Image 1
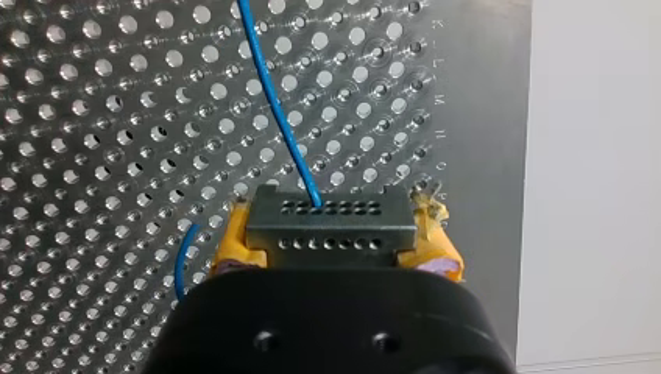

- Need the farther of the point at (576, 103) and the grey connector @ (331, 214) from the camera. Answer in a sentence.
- Comparing how far the point at (576, 103) and the grey connector @ (331, 214) are from the camera, the farther is the point at (576, 103).
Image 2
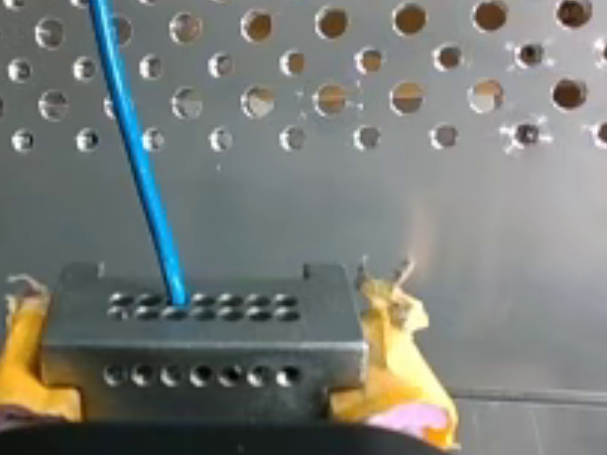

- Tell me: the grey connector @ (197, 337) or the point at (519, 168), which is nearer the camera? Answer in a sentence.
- Out of the grey connector @ (197, 337) and the point at (519, 168), closest to the camera is the grey connector @ (197, 337).
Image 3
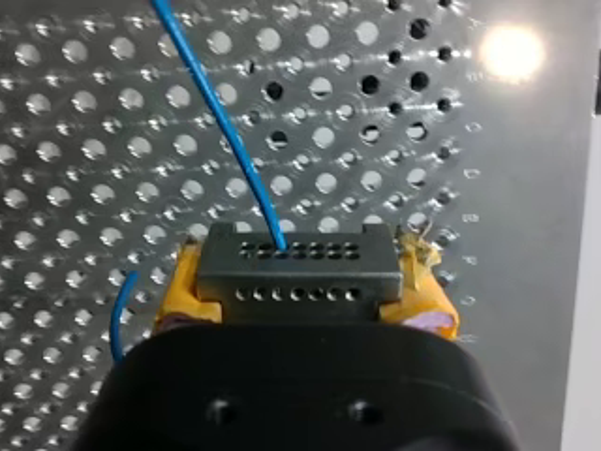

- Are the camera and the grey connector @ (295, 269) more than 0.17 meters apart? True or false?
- False
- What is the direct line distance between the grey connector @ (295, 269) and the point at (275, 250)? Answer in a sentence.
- The grey connector @ (295, 269) and the point at (275, 250) are 0.008 meters apart.
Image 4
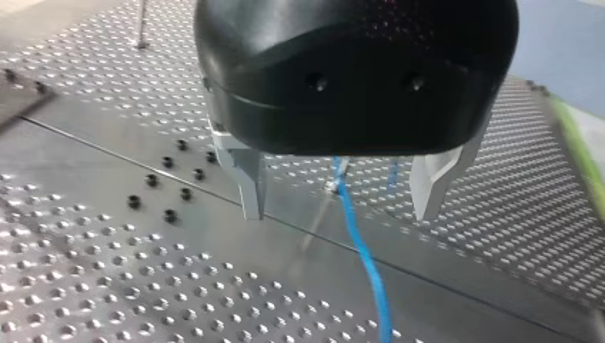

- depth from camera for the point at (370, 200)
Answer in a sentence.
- The camera sees the point at (370, 200) at a depth of 0.460 meters.
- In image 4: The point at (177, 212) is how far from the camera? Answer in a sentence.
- The z-distance from the camera to the point at (177, 212) is 0.364 meters.
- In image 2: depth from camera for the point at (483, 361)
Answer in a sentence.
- The point at (483, 361) is at a depth of 0.252 meters.
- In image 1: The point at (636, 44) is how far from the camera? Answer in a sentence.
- In camera coordinates, the point at (636, 44) has a depth of 0.265 meters.
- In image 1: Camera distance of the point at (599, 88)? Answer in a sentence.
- As far as I can tell, the point at (599, 88) is 0.274 meters from the camera.
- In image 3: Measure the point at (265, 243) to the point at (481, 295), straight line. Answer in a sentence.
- As the crow flies, the point at (265, 243) to the point at (481, 295) is 0.171 meters.
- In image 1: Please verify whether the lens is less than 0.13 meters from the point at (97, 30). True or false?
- False
